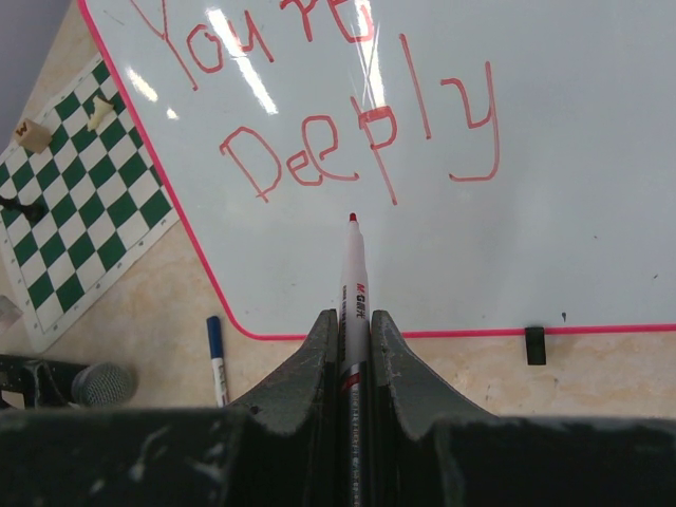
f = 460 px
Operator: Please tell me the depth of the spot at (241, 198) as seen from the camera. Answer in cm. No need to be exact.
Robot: 34 centimetres
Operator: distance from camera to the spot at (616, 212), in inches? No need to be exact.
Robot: 10 inches
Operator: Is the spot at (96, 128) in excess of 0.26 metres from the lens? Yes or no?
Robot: yes
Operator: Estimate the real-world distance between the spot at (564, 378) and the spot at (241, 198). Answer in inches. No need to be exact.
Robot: 11 inches
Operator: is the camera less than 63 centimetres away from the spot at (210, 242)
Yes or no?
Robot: yes
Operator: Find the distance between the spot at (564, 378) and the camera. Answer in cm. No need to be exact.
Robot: 32 centimetres
